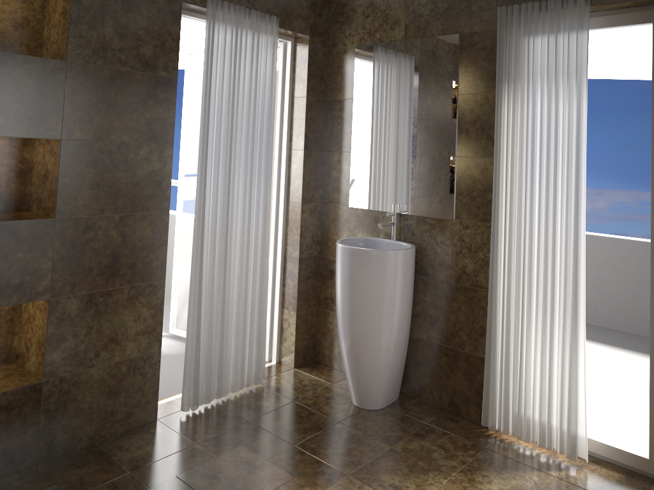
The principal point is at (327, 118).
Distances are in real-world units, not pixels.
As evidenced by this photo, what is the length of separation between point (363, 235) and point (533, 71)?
4.85 feet

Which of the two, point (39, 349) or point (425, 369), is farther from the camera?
point (425, 369)

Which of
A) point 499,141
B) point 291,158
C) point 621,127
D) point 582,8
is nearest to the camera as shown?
point 582,8

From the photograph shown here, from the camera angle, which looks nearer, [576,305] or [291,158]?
[576,305]

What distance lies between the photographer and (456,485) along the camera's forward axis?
7.87ft

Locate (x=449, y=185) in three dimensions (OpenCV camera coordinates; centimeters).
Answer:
(70, 39, 317)

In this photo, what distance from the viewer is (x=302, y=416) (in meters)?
2.96

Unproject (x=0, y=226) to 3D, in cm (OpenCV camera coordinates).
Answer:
(-137, 45, 232)

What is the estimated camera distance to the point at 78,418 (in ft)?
8.39

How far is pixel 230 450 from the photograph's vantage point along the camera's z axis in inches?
93.3

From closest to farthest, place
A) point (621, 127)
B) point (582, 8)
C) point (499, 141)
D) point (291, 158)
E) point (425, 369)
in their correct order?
point (582, 8)
point (499, 141)
point (425, 369)
point (291, 158)
point (621, 127)

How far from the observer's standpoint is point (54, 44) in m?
2.62

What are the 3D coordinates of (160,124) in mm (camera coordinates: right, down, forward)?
(-870, 34, 2886)

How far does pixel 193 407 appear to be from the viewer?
2.94m

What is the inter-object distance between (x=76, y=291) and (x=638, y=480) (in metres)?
2.70

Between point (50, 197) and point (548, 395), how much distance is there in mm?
2549

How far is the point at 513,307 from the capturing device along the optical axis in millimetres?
2868

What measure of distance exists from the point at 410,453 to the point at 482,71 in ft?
6.50

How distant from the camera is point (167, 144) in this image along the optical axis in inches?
115

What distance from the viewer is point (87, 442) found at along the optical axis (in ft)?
8.48

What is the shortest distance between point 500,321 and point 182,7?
95.6 inches

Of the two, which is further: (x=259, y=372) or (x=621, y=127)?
(x=621, y=127)

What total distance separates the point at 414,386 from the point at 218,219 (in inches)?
59.5
